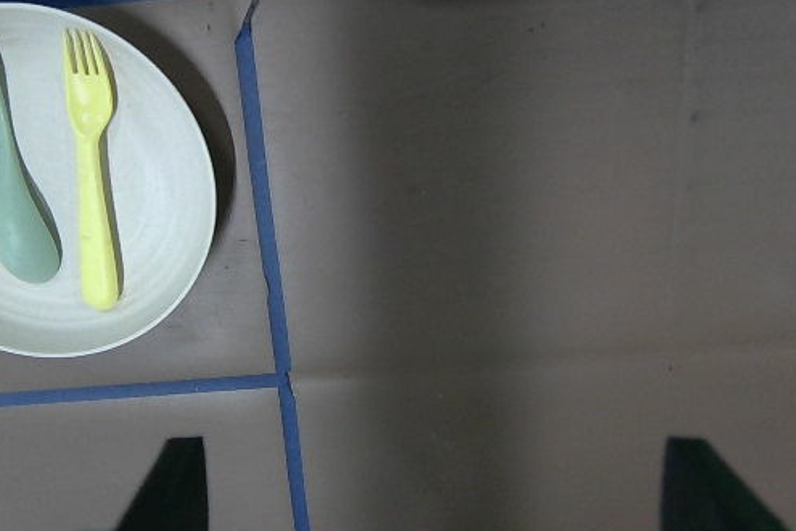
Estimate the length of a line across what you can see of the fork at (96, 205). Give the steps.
Real span: about 16.1 cm
Edges: (85, 31), (103, 309)
Apparent span = sqrt((103 - 85)^2 + (309 - 31)^2) = 279 px
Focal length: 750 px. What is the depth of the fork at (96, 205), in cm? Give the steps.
Depth = focal length * real span / apparent span = 750 * 16.1 / 279 = 43.3 cm
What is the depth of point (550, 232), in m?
0.444
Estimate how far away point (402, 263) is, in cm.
45.2
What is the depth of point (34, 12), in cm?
39.0
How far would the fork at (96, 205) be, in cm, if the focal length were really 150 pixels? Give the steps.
Depth = focal length * real span / apparent span = 150 * 16.1 / 279 = 8.7 cm
